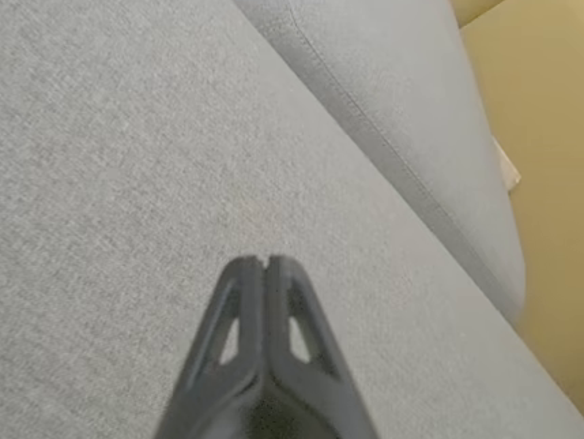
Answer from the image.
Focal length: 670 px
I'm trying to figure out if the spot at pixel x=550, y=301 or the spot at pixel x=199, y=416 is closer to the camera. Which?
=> the spot at pixel x=199, y=416
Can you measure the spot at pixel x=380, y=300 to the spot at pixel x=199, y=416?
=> approx. 28.9 cm
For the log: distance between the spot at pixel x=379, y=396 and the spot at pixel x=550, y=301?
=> approx. 70.5 cm
